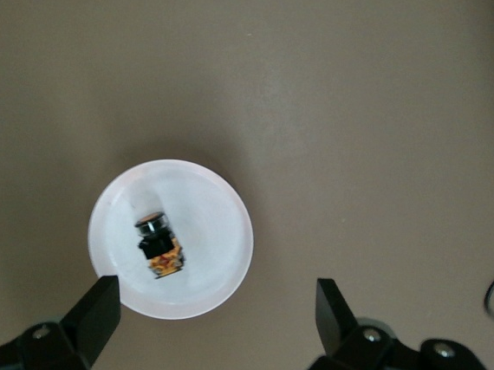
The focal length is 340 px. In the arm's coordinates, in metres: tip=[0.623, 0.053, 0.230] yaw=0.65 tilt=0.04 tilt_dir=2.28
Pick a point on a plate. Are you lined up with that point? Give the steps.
Plate: pixel (224, 206)
Where the gripper would land: (232, 203)
Gap right in the image ≈ -0.009 m
Gap up in the image ≈ -0.004 m
Image right, in the arm's axes = (cos(yaw), sin(yaw)) = (cos(0.65), sin(0.65)) = (0.796, 0.605)
Image up, in the arm's axes = (-sin(yaw), cos(yaw)) = (-0.605, 0.796)
Move = gap right * image right + gap up * image up = -0.009 * (0.796, 0.605) + (-0.004) * (-0.605, 0.796) = (-0.005, -0.009) m
Goal = tip + move = (0.623, 0.053) + (-0.005, -0.009) = (0.618, 0.044) m
Distance to move = sqrt((-0.005)^2 + (-0.009)^2) = 0.010 m
Lined up (within 0.02 m)? 0.010 < 0.02, so yes
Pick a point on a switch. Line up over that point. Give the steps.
Switch: pixel (159, 245)
Where the gripper would land: (232, 203)
Gap right in the image ≈ -0.079 m
Gap up in the image ≈ -0.041 m
Image right, in the arm's axes = (cos(yaw), sin(yaw)) = (cos(0.65), sin(0.65)) = (0.796, 0.605)
Image up, in the arm's axes = (-sin(yaw), cos(yaw)) = (-0.605, 0.796)
Move = gap right * image right + gap up * image up = -0.079 * (0.796, 0.605) + (-0.041) * (-0.605, 0.796) = (-0.038, -0.080) m
Goal = tip + move = (0.623, 0.053) + (-0.038, -0.080) = (0.585, -0.027) m
Distance to move = sqrt((-0.038)^2 + (-0.080)^2) = 0.089 m
Lined up to begin with (within 0.02 m)? 0.089 >= 0.02, so no
